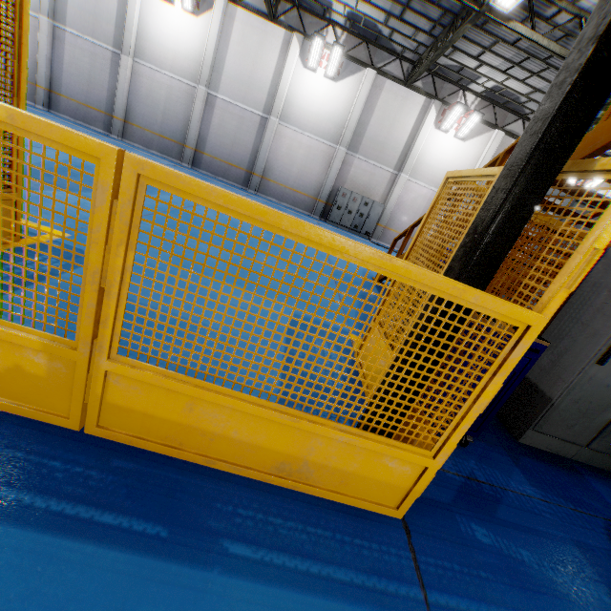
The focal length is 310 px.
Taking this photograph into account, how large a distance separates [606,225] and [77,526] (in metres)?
2.63

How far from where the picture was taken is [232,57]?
15.9m

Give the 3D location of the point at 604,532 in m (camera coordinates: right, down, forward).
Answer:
(2.51, 1.90, 2.57)

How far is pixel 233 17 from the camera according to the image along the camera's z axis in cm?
1531

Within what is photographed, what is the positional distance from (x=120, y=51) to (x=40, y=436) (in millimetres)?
21490

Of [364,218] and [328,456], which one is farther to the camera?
[364,218]

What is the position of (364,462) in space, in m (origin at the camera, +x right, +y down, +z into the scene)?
(0.35, 0.93, 1.81)

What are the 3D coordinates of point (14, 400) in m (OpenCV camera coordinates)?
(-1.57, 0.51, 1.65)

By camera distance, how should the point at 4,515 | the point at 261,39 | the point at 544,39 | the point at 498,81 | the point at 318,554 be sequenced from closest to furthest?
1. the point at 4,515
2. the point at 318,554
3. the point at 544,39
4. the point at 498,81
5. the point at 261,39

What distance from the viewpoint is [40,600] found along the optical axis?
1.10 metres

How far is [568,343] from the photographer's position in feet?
10.6

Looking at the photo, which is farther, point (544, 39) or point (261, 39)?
point (261, 39)

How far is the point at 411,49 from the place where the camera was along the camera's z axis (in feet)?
49.1

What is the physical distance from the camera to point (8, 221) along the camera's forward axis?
3104 millimetres

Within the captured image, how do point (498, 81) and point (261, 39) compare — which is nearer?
point (498, 81)

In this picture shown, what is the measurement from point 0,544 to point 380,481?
1784 millimetres

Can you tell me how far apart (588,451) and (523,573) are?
2332mm

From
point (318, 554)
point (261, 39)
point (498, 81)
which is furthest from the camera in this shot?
point (261, 39)

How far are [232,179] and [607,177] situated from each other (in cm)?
1892

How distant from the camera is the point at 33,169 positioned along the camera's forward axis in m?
5.89

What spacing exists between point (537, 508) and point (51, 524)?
10.9 ft

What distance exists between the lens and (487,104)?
54.7 feet

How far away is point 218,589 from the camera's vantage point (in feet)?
4.30
